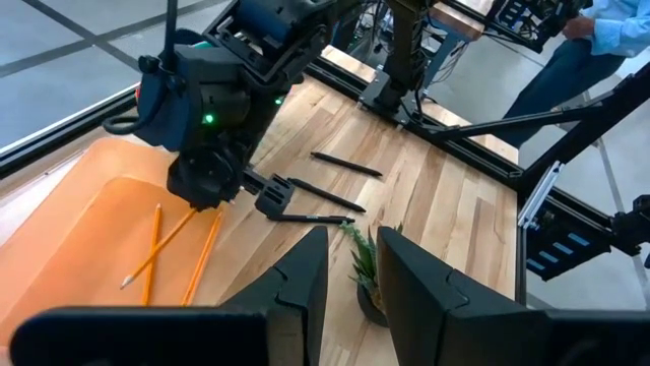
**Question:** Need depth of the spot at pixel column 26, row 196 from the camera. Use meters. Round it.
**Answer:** 0.41 m or so.

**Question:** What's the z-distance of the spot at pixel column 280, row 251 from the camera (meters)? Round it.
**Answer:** 0.48 m.

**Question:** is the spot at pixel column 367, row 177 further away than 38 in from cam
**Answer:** No.

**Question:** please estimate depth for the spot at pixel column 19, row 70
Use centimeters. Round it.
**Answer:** Close to 163 cm.

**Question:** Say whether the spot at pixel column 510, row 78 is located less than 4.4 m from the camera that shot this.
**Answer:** Yes.

